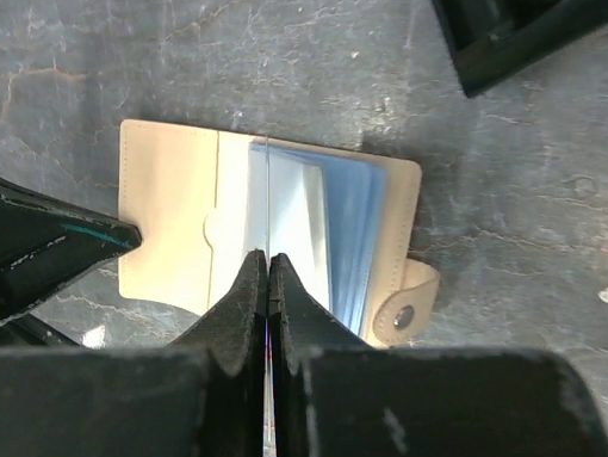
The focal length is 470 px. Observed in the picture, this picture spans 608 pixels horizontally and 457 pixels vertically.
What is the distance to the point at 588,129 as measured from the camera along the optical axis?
171 mm

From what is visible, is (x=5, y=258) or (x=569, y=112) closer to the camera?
(x=569, y=112)

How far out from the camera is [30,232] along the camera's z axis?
0.715 ft

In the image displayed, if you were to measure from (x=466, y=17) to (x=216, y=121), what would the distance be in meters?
0.134

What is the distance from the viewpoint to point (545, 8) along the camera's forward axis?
12.6cm

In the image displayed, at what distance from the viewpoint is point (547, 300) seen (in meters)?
0.188

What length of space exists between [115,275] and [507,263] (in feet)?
0.745

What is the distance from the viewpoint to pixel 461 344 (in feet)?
0.674

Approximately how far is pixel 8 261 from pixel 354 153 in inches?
6.76

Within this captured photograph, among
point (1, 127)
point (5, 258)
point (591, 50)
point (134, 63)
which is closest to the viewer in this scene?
point (591, 50)

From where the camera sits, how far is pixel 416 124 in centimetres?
19.6

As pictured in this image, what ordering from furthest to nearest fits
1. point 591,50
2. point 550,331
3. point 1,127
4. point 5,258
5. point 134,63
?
point 1,127
point 134,63
point 5,258
point 550,331
point 591,50

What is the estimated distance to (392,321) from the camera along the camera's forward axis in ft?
0.616

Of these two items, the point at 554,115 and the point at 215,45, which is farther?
the point at 215,45

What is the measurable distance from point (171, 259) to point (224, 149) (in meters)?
0.071

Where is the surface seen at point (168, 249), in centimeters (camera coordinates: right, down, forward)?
(-7.6, 1.2, 25.9)

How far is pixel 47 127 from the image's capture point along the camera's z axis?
297mm

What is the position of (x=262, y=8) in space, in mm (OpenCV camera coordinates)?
(-19, -104, 215)

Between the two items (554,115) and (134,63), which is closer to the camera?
(554,115)

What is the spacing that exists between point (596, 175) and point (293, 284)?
4.96 inches

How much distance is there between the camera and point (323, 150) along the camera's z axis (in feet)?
0.706

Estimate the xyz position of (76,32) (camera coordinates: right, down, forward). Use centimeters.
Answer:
(-13.8, -11.9, 27.0)

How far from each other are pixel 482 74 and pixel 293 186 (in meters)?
0.093
